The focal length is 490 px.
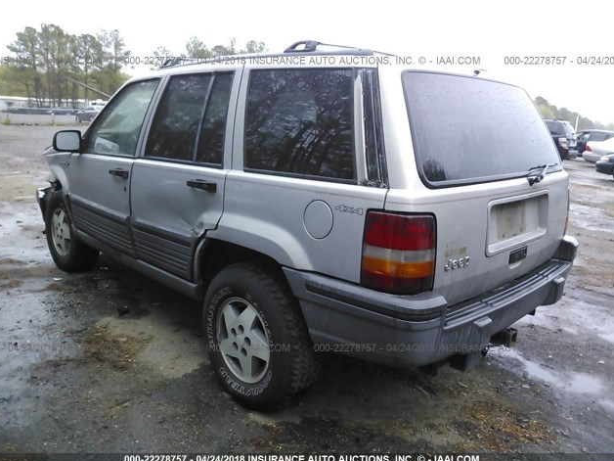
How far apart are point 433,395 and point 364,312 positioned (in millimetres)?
1195

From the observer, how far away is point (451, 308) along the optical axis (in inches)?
93.5

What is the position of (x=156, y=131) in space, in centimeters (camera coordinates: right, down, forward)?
(-105, -69, 342)

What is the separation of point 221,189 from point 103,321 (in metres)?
1.77

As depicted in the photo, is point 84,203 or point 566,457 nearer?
point 566,457

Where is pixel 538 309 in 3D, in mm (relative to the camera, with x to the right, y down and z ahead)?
(2120, 726, 4474)

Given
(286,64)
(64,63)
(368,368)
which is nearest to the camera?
(286,64)

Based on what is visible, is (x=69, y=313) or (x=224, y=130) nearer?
(x=224, y=130)

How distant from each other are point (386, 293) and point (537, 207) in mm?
1311

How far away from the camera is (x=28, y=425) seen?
2571mm

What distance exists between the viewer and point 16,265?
16.4 ft

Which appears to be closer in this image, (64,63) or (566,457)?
(566,457)

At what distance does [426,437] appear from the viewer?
2629 mm

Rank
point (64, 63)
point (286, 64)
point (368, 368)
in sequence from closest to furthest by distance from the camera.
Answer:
point (286, 64), point (368, 368), point (64, 63)

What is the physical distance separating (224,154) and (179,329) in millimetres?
1576

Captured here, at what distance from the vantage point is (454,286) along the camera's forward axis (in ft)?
7.58

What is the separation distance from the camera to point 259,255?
271 centimetres

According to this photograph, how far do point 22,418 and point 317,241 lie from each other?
1869 mm

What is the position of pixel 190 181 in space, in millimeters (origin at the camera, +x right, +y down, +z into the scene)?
(-712, -298, 2978)

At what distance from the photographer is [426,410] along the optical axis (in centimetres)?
287

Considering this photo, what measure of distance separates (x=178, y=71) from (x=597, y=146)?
20284 millimetres

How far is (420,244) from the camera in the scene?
6.95ft

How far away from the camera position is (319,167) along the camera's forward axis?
2.39 meters
